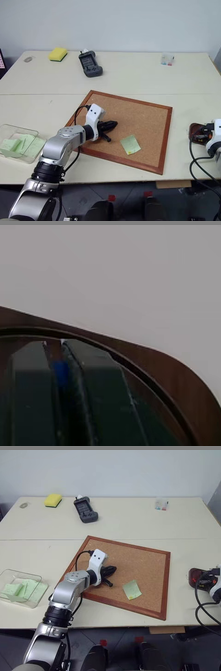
The camera's distance to the point at 10,306 comes out to 14.9 cm.
The camera's distance to the point at 50,408 comes out to 6.8 cm.
The camera's distance to the point at 16,355 comes out to 8.5 cm.
The camera's distance to the point at 91,385 comes out to 7.3 cm.
The camera's distance to the point at 32,360 comes out to 8.2 cm.
The camera's distance to the point at 45,250 comes out to 17.3 cm.
The estimated depth of the point at 66,230 from the camera is 18.4 cm.
The vector from the point at 45,250 to the point at 32,360 has a length of 10.0 cm.
